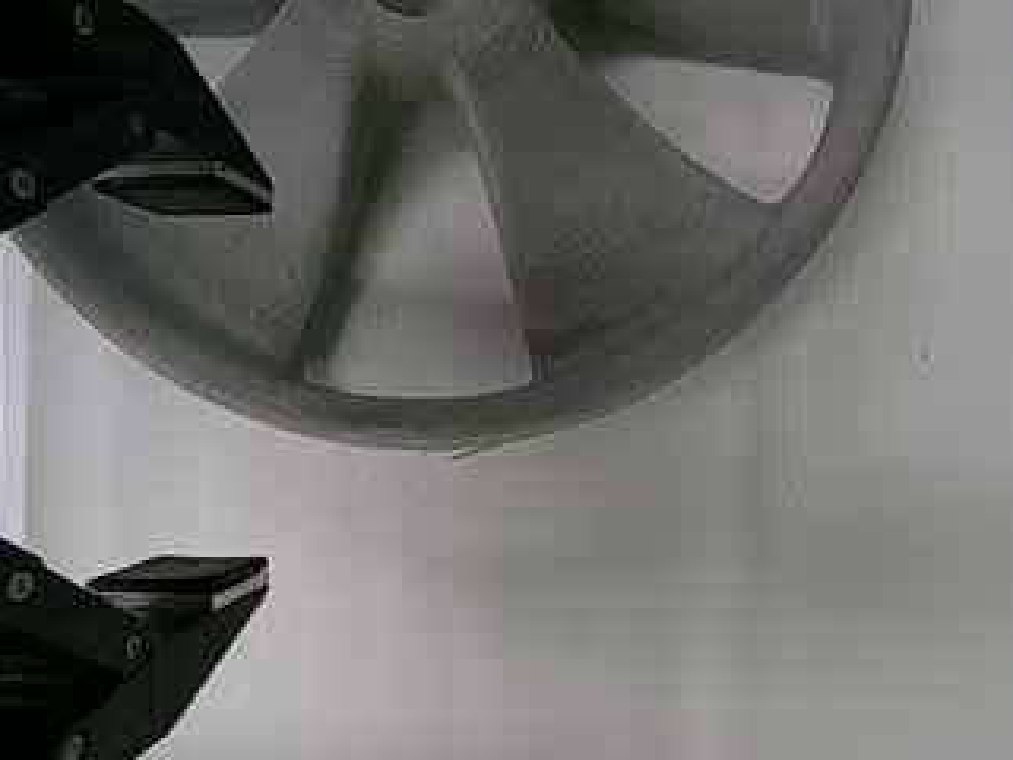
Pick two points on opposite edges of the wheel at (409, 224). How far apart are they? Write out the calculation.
Actual span ≈ 23.1 cm
Endpoints: (33, 224), (830, 224)
Apparent span = 830 − 33 = 797 px
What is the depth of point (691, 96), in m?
0.244
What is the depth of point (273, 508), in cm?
24.4
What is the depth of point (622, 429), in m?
0.246
